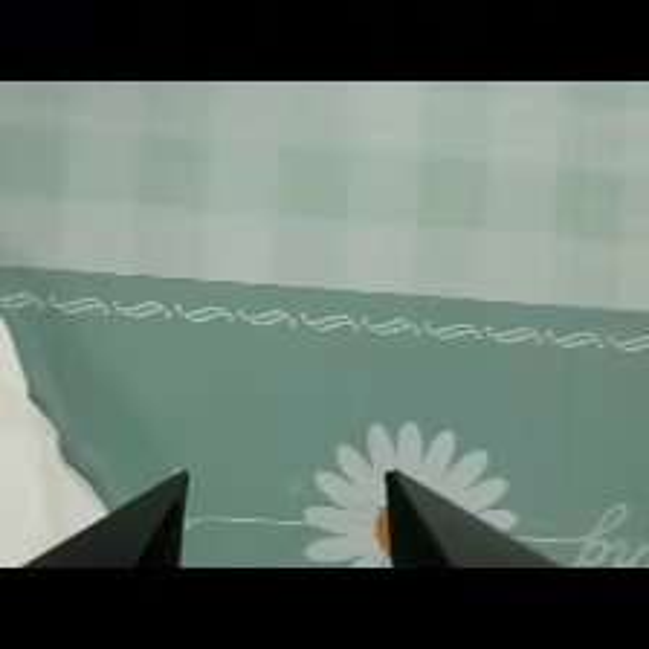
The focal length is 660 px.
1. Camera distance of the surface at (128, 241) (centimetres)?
38.3 centimetres
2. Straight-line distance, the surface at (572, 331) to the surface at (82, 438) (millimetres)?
295 millimetres
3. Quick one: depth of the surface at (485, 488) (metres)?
0.389 metres
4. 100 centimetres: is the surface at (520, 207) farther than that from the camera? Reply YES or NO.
NO
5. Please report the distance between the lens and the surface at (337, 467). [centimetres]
38.7 centimetres
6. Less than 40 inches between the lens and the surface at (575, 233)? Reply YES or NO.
YES
